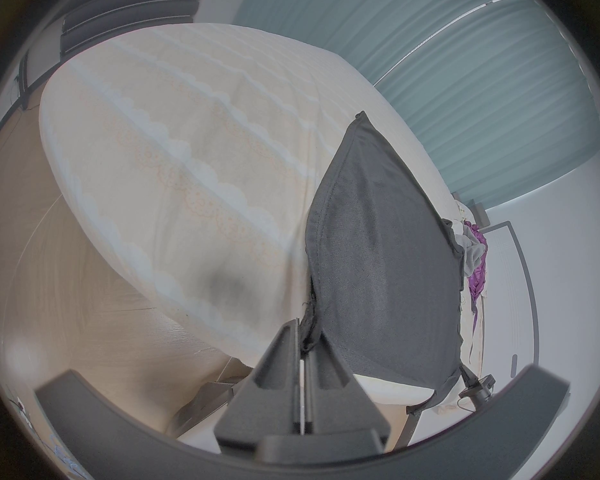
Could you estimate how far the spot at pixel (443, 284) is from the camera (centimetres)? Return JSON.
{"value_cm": 28.8}
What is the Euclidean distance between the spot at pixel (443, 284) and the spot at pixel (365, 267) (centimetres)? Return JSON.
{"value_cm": 28.9}
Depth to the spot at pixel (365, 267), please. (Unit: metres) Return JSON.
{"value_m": 0.161}
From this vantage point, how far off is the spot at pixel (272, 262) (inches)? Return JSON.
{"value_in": 4.7}
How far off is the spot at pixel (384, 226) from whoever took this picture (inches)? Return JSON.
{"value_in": 8.0}
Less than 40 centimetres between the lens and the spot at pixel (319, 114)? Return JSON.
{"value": true}
